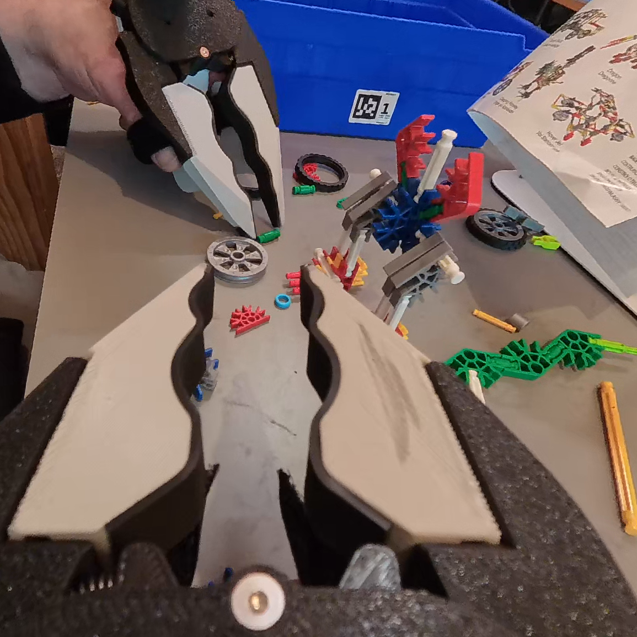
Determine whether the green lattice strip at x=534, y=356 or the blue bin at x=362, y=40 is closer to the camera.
The green lattice strip.
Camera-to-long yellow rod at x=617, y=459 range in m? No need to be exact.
0.24 meters.
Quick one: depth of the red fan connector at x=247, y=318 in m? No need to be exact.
0.24 meters.
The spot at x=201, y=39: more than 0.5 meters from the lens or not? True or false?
False.
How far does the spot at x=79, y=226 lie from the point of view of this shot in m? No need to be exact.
0.26 meters.
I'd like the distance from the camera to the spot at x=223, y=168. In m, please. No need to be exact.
0.27 meters.
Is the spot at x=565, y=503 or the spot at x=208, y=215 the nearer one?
The spot at x=565, y=503.
